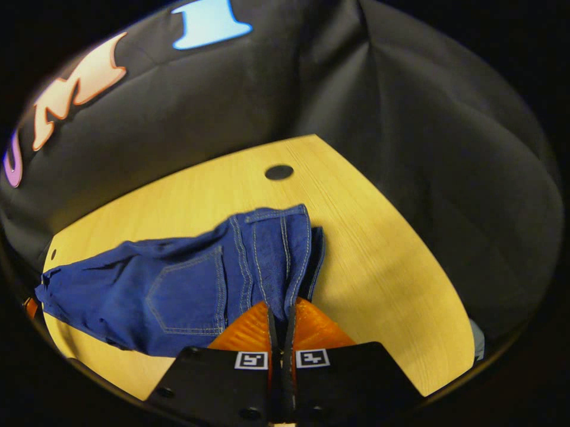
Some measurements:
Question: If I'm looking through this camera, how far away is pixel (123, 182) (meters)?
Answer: 0.380 m

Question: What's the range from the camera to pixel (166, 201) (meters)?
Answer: 0.350 m

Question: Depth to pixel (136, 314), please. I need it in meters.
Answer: 0.158 m

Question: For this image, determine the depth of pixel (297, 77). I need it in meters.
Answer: 0.367 m

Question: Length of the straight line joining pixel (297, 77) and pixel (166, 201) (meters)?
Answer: 0.462 m

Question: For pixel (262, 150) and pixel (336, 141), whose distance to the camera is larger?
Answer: Pixel (336, 141)

